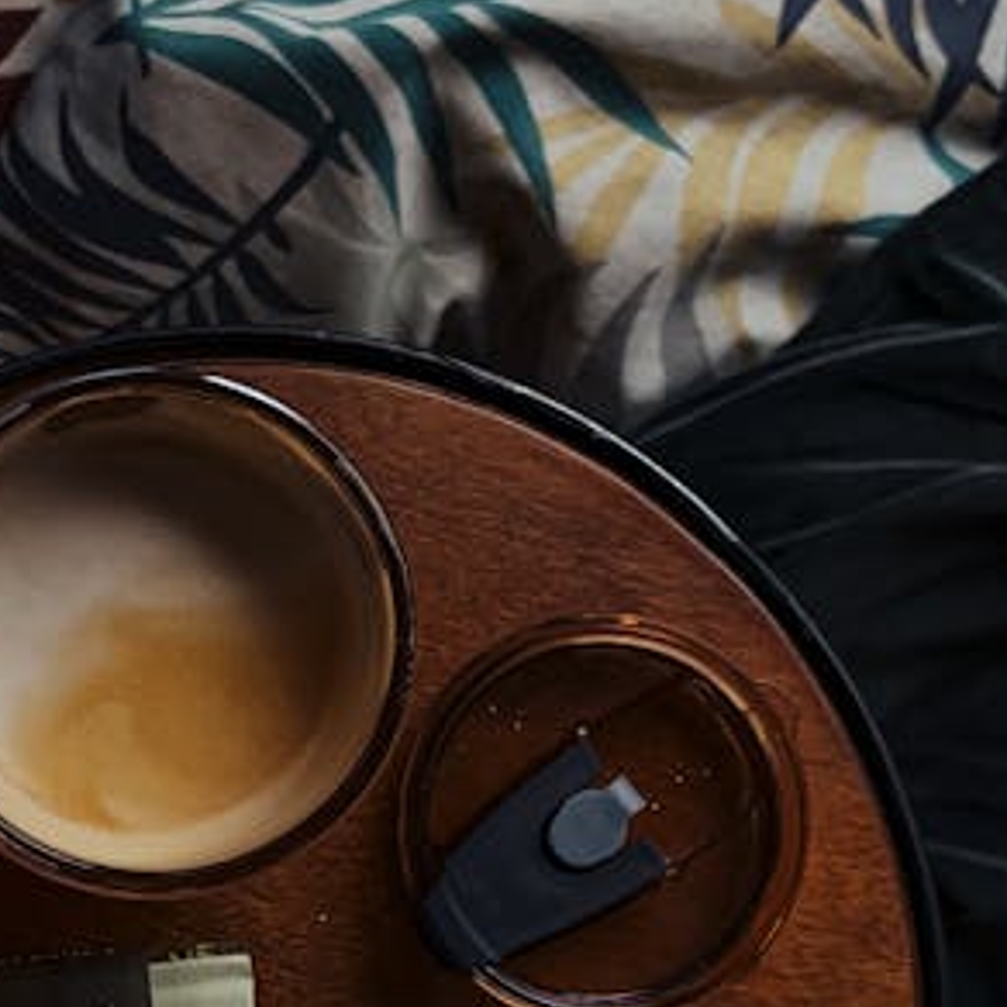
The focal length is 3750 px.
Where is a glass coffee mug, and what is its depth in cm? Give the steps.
Position in the image: (150, 629)
Edges: (39, 870), (253, 394)
Span in pixels = sqrt((253 - 39)^2 + (870 - 394)^2) = 522 px
Real span ≈ 9.9 cm
Depth = focal length * real span / span in pixels = 3750 * 9.9 / 522 = 71.1 cm
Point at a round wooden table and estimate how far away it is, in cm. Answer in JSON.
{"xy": [343, 970], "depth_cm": 75.1}
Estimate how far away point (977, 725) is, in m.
0.85
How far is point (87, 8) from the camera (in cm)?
84.6
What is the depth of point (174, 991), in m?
0.73
